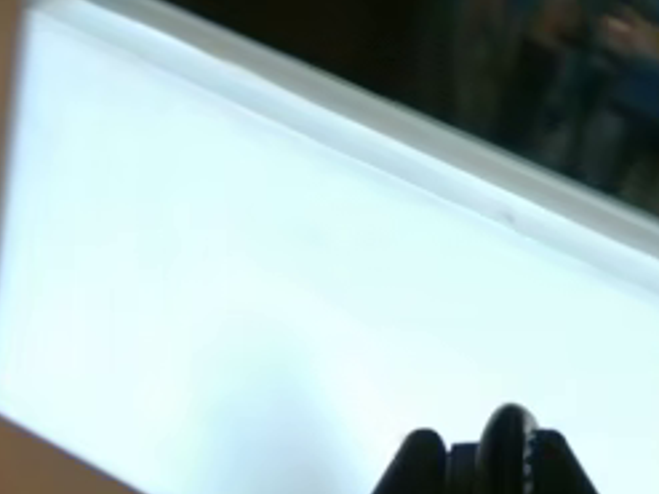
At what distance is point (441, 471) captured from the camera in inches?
3.28

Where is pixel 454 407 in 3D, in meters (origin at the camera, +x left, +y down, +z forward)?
(-0.087, 0.109, 0.601)

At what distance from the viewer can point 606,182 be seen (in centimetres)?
54.0

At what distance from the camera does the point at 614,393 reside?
1.785 feet

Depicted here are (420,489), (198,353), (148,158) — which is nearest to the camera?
(420,489)

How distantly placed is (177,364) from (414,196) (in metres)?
0.25

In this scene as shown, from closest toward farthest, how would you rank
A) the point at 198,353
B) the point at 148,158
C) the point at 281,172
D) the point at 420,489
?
the point at 420,489 < the point at 281,172 < the point at 148,158 < the point at 198,353

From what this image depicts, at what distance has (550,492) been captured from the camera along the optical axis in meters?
0.08

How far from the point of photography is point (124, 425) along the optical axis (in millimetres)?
744

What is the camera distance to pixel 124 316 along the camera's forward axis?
27.57 inches

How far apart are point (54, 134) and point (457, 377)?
1.108 feet

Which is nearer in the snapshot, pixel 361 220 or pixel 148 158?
pixel 361 220

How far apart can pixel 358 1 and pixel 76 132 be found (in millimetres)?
230

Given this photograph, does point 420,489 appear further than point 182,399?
No

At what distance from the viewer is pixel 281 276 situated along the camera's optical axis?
62.3 centimetres

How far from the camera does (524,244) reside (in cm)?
53.5

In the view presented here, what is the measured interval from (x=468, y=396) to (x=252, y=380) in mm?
167

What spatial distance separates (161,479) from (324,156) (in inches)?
12.82

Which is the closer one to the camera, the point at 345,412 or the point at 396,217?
the point at 396,217

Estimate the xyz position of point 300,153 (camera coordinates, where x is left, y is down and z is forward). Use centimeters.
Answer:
(1.7, -6.2, 58.2)

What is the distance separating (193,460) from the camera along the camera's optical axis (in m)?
0.72

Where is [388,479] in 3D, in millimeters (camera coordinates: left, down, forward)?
(-6, 21, 81)

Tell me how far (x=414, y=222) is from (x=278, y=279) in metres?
0.12
